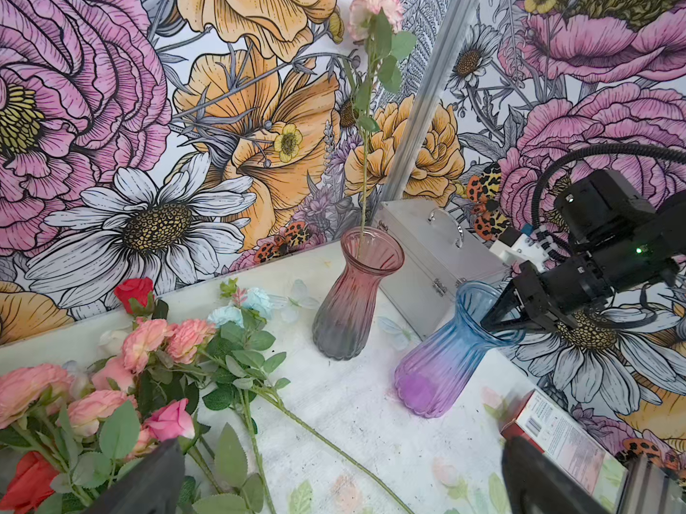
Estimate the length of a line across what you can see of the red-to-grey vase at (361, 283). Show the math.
True size ≈ 22.6 cm
Edge pixels: (336, 359), (379, 229)
Apparent size = √((379 - 336)² + (359 - 229)²) = 137 px
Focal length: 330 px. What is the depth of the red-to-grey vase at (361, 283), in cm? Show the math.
Depth = focal length × true size / apparent size = 330 × 22.6 / 137 = 54.4 cm
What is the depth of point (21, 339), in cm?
48.2
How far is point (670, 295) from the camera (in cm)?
54.0
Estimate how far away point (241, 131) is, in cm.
52.0
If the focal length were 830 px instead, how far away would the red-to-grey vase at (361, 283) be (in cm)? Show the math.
Depth = focal length × true size / apparent size = 830 × 22.6 / 137 = 136.9 cm
